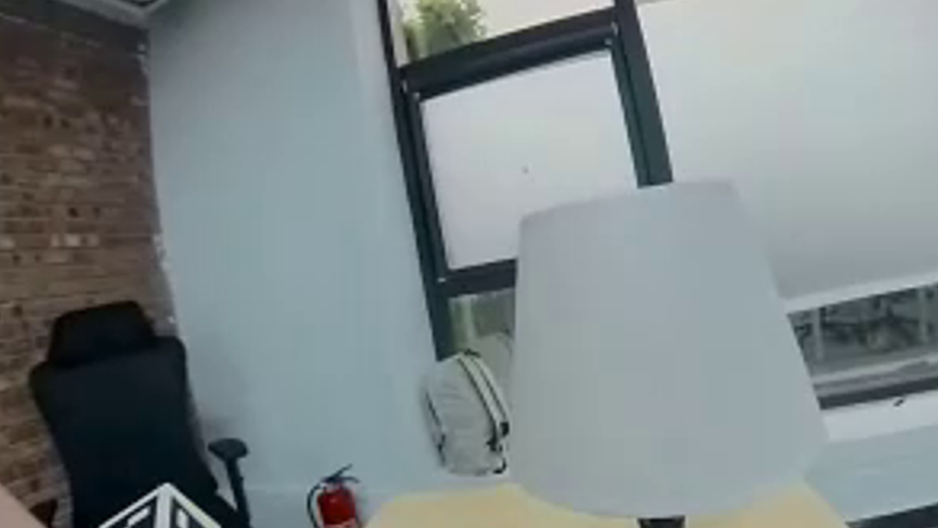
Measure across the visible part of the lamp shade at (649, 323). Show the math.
Actual size ≈ 16.9 cm
Edges: (631, 193), (676, 513)
Apparent size = sqrt((676 - 631)^2 + (513 - 193)^2) = 323 px
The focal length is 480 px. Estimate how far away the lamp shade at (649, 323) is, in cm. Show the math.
Depth = focal length * actual size / apparent size = 480 * 16.9 / 323 = 25.1 cm
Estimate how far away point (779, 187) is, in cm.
156.8
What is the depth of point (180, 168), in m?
1.84
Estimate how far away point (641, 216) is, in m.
0.25
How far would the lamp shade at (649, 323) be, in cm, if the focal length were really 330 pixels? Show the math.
Depth = focal length * actual size / apparent size = 330 * 16.9 / 323 = 17.3 cm
